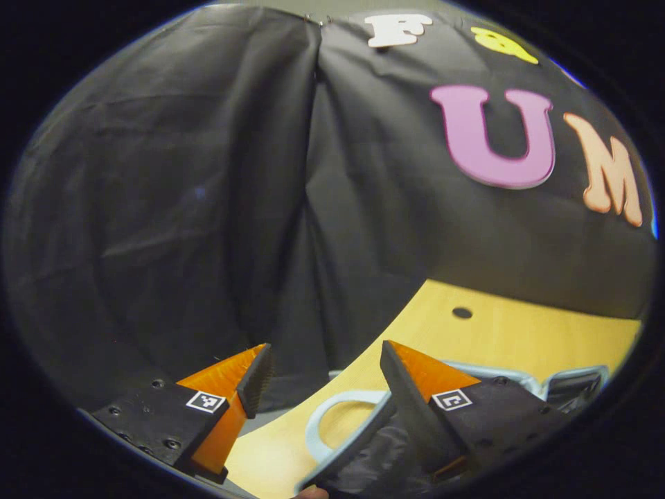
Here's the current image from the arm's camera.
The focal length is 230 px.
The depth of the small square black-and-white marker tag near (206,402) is 2.2 inches.
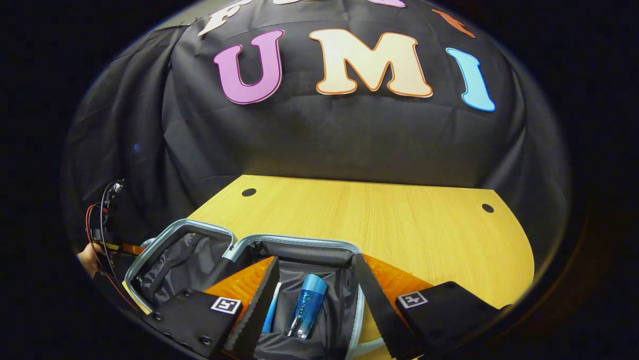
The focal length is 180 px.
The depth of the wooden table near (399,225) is 15.7 inches.
